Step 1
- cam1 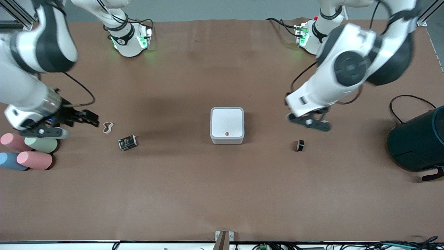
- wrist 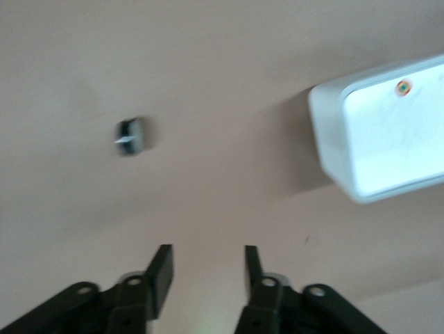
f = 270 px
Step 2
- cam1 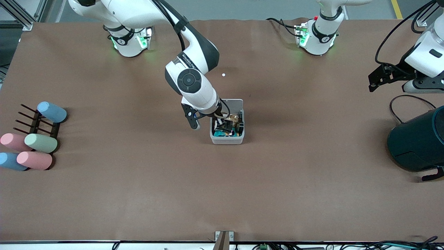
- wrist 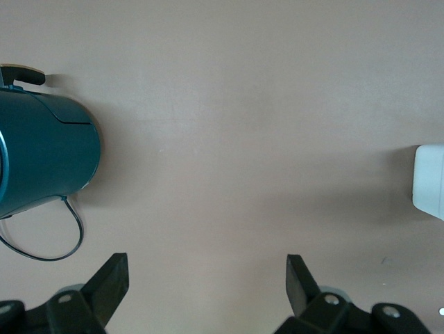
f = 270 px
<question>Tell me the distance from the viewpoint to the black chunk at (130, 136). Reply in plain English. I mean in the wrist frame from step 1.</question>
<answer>Along the camera's viewing axis, the black chunk at (130, 136) is 38 centimeters out.</answer>
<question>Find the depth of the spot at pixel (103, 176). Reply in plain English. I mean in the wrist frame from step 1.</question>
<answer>Seen from the camera, the spot at pixel (103, 176) lies at a depth of 44 centimeters.</answer>
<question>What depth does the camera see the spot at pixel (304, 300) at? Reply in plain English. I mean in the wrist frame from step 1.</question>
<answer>The estimated depth of the spot at pixel (304, 300) from the camera is 11 centimeters.</answer>
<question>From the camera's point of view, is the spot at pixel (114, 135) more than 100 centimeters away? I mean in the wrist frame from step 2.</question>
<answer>No.</answer>
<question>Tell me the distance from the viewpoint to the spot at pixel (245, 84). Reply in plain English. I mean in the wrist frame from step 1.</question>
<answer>The spot at pixel (245, 84) lies at roughly 40 centimeters from the camera.</answer>
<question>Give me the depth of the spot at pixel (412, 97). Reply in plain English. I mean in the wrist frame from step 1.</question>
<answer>The camera's distance to the spot at pixel (412, 97) comes out to 29 centimeters.</answer>
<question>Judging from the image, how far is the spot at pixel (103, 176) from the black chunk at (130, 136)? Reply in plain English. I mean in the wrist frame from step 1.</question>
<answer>The distance of the spot at pixel (103, 176) from the black chunk at (130, 136) is about 11 centimeters.</answer>
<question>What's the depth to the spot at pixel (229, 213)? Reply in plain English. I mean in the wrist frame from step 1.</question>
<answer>The spot at pixel (229, 213) has a depth from the camera of 47 centimeters.</answer>
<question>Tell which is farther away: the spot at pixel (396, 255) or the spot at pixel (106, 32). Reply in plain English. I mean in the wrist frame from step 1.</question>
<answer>Of the spot at pixel (396, 255) and the spot at pixel (106, 32), the one with the larger depth is the spot at pixel (396, 255).</answer>
